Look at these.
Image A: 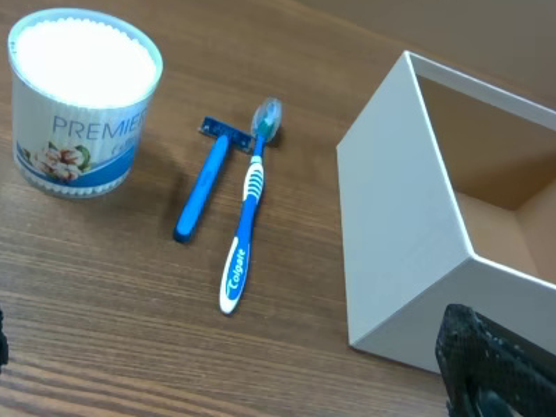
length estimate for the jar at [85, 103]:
10.9 cm
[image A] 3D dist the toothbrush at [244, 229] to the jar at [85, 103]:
12.6 cm
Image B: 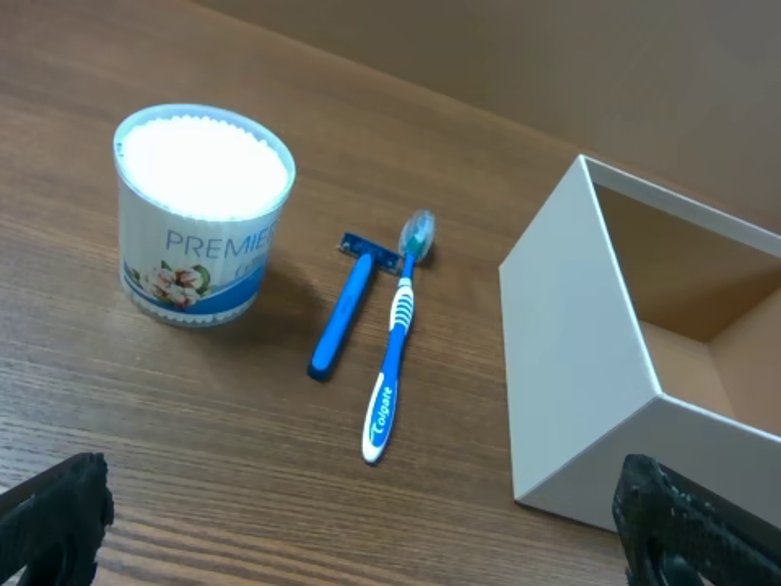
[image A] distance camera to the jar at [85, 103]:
22.2 cm
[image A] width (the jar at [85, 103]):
7.0 cm
